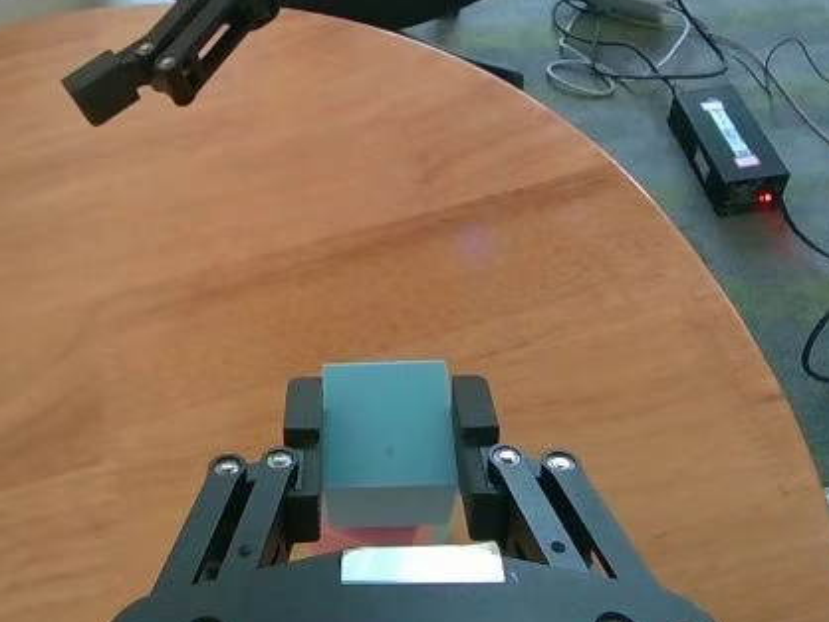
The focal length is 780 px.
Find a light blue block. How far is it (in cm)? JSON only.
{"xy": [391, 476], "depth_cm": 16.0}
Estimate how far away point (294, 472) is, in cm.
14.4
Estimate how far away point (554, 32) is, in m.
1.617
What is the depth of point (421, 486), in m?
0.159
